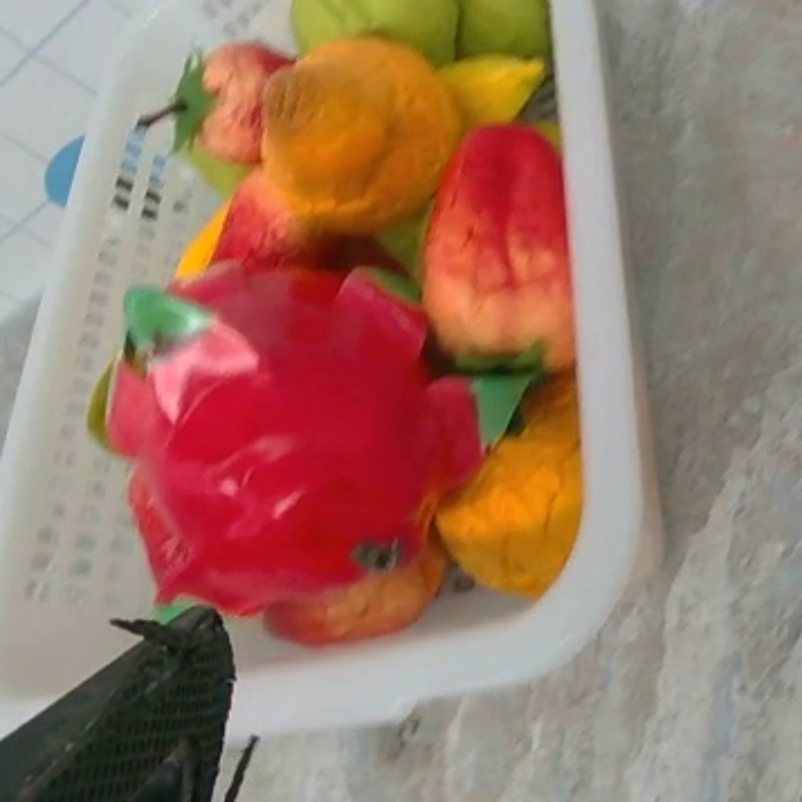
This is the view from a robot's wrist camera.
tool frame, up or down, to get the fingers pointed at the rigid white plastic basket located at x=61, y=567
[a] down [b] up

[a] down

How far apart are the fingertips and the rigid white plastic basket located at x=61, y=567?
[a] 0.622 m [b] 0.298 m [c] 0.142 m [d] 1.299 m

[b] 0.298 m

